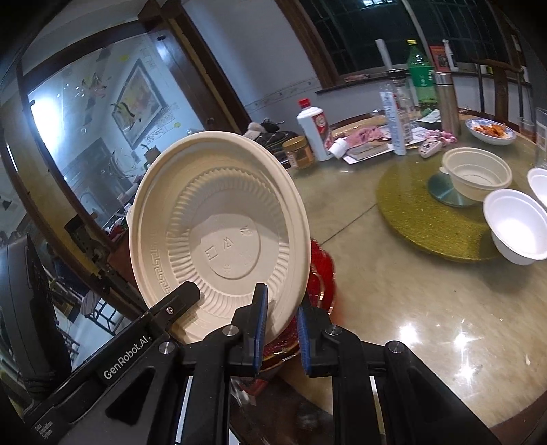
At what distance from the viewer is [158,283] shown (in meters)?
0.151

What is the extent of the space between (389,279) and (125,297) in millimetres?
1261

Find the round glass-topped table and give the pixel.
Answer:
[427, 308]

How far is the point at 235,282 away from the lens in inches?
6.29

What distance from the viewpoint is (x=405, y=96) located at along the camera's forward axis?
46.1 centimetres

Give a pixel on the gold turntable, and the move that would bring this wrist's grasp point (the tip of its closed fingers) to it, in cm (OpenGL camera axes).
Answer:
(410, 205), offset (22.8, 8.9, -18.4)

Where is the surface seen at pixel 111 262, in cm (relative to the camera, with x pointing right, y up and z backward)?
(-90.2, -14.6, -86.6)

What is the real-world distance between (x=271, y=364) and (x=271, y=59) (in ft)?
6.624

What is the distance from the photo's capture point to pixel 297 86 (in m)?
1.463

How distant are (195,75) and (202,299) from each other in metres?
1.778

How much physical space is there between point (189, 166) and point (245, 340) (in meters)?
0.127

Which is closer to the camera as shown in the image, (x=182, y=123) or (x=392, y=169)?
(x=392, y=169)

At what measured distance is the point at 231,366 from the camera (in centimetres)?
6.5

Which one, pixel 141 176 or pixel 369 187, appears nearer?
pixel 369 187

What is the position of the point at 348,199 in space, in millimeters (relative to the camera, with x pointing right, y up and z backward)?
(149, 77, -433)

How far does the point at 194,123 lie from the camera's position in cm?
143.0

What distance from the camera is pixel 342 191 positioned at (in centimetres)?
46.3

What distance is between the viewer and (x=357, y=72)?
1228 mm

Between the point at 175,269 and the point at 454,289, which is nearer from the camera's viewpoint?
the point at 175,269
